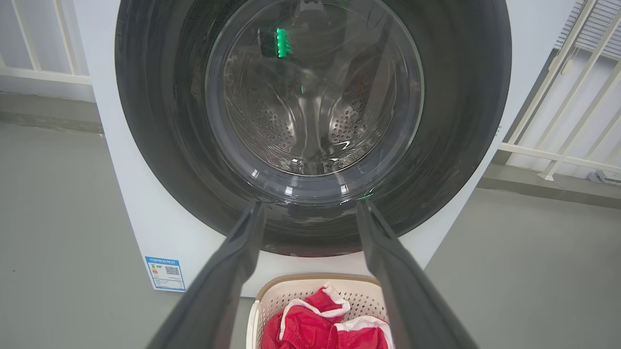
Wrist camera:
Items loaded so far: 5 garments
- Depth to the point at x=170, y=186, please.
- Approximately 14.7 inches.
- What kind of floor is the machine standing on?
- It is standing on a smooth, plain grey floor.
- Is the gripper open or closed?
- Open
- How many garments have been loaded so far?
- So far, 5 garments have been loaded.
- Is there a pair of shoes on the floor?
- No
